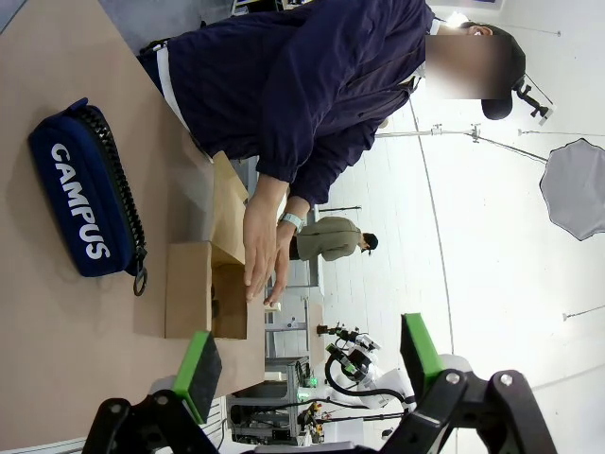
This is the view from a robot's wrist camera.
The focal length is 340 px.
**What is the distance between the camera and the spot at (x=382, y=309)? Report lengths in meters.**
Roughly 4.13 meters.

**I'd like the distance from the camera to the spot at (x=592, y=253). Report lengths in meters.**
Around 3.56 meters.

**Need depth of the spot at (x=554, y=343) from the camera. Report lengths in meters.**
Roughly 3.51 meters from the viewpoint.

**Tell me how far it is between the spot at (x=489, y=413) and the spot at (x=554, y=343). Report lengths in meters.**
~4.96 meters

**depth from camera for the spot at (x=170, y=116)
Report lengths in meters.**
It's about 0.64 meters away.

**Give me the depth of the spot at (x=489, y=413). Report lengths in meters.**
Maybe 0.09 meters.

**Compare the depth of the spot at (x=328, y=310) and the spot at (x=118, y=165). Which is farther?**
the spot at (x=328, y=310)

